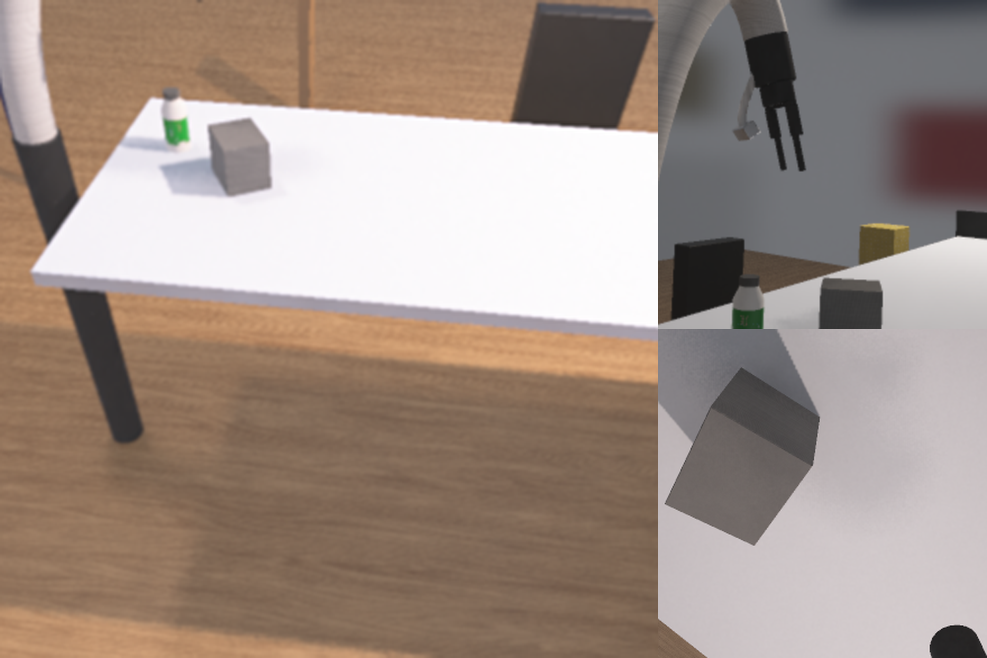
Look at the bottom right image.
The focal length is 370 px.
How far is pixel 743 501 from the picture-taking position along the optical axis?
296 mm

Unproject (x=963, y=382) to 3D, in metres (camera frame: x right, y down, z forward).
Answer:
(0.124, -0.097, 0.321)

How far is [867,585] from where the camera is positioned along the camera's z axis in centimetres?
47.6

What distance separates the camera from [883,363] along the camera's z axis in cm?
31.7

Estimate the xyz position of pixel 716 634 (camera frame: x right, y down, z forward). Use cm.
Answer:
(-16.0, 21.5, 55.5)

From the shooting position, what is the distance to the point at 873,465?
0.374 m

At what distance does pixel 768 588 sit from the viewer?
0.490 meters

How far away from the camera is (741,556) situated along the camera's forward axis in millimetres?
457

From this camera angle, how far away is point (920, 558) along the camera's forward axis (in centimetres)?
44.4

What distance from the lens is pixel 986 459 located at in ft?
1.189

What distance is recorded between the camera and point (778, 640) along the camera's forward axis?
55.7 centimetres
